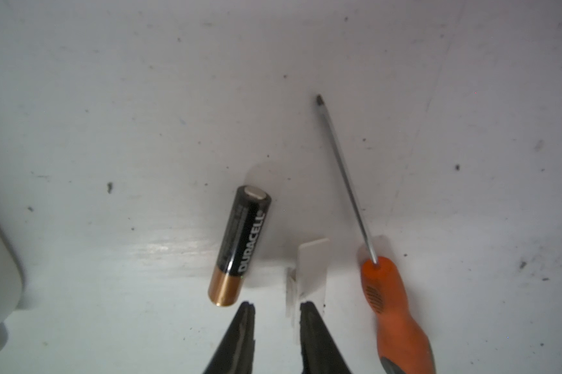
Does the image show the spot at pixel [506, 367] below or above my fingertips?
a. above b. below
b. below
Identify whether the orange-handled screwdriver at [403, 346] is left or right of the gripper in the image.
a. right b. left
a. right
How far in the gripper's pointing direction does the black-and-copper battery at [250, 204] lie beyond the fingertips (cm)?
0.6 centimeters.
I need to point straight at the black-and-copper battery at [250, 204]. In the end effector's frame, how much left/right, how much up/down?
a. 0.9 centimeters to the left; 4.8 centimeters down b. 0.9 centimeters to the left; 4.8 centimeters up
b. 0.9 centimeters to the left; 4.8 centimeters up
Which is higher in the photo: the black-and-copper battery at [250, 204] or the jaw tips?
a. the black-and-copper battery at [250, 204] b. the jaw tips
a. the black-and-copper battery at [250, 204]
